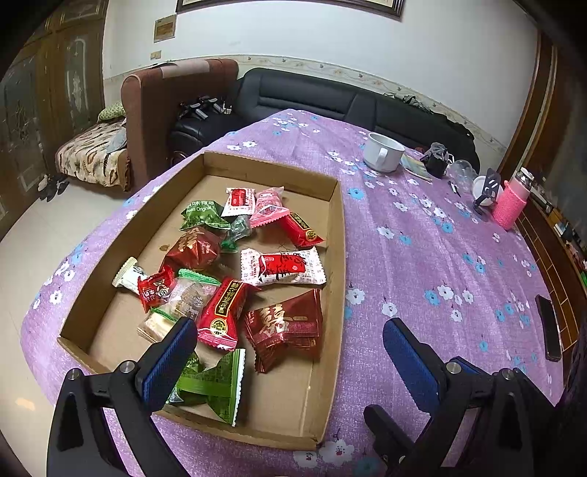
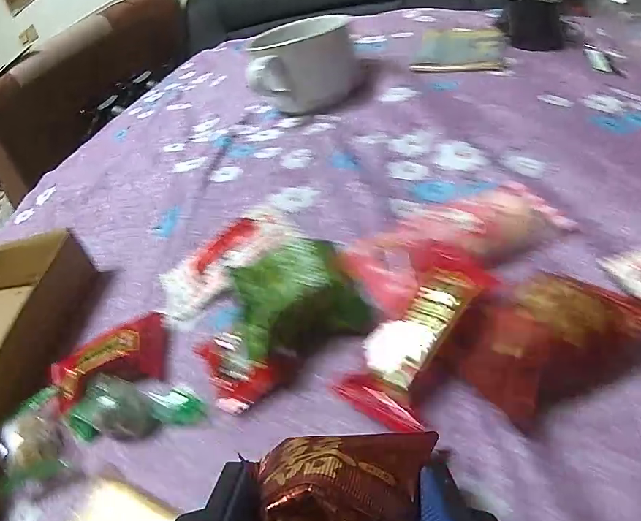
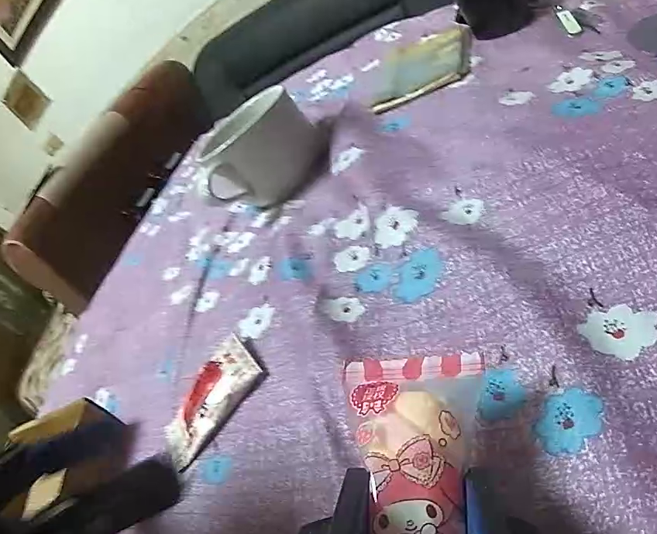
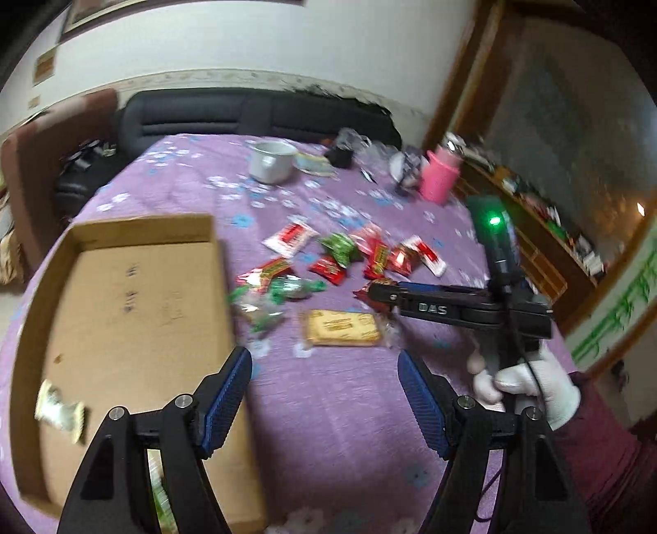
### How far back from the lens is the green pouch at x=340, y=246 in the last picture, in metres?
From the lens, the green pouch at x=340, y=246 in the last picture is about 0.304 m away.

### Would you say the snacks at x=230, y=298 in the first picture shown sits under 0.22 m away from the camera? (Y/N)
Y.

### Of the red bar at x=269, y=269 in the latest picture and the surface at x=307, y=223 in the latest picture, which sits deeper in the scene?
Of the red bar at x=269, y=269 in the latest picture and the surface at x=307, y=223 in the latest picture, the more distant from the viewpoint is the surface at x=307, y=223 in the latest picture.

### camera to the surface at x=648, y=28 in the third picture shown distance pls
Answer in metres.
Along the camera's viewing axis, the surface at x=648, y=28 in the third picture shown is 0.238 m out.

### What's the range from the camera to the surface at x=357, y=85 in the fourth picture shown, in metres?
The surface at x=357, y=85 in the fourth picture shown sits 1.336 m from the camera.

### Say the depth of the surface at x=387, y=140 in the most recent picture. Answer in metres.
The z-distance from the camera to the surface at x=387, y=140 in the most recent picture is 1.462 m.

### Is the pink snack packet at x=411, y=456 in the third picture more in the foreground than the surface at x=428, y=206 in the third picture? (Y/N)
Y.

